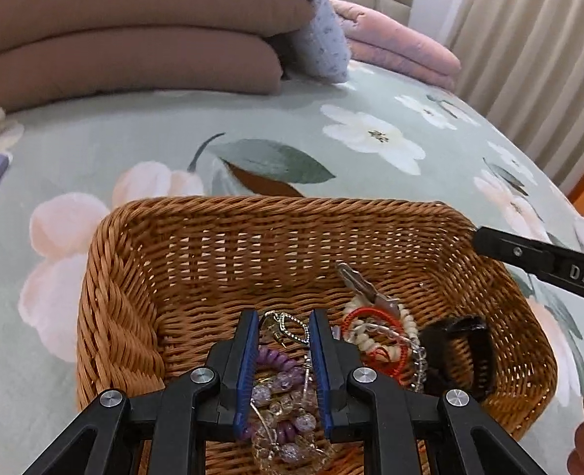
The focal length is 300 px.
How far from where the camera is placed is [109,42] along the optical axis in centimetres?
29.8

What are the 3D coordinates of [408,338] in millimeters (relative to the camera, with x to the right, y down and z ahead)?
(72, 62, 171)

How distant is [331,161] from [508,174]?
545mm

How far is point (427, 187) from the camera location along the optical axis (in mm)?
388

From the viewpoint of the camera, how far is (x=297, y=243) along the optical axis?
7.53 inches

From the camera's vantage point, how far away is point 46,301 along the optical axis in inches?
5.95

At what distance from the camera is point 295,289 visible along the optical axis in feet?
0.66

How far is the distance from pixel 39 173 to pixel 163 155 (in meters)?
0.14

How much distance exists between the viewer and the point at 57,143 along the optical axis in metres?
0.26

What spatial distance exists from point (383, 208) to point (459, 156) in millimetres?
451

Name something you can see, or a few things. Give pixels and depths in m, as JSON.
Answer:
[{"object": "small silver rhinestone ornament", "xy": [289, 329], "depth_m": 0.177}, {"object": "bed", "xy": [144, 138], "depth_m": 0.300}, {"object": "silver clip", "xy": [358, 283], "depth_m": 0.191}]

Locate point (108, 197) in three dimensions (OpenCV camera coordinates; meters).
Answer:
(-0.160, -0.035, 0.228)

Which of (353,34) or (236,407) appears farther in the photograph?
(353,34)

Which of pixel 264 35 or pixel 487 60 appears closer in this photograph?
pixel 264 35

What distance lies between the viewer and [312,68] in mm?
553

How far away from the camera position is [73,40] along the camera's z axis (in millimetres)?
268

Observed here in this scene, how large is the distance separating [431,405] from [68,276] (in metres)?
0.22
